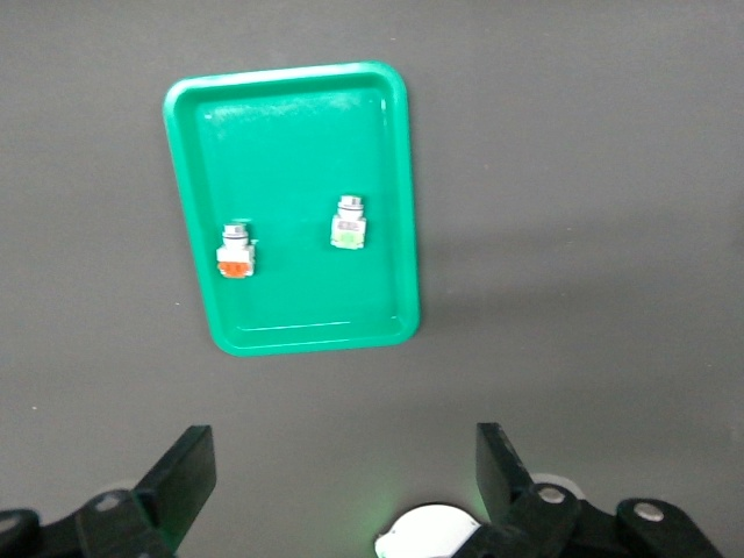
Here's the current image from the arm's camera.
[request] Tell me how to nudge the arm so it's aiming right at the green tray seen at 292,152. [centimeters] Digits only. Positive means right and up.
[reply] -8.8, +18.4
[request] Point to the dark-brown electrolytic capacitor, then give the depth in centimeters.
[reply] can't see any dark-brown electrolytic capacitor
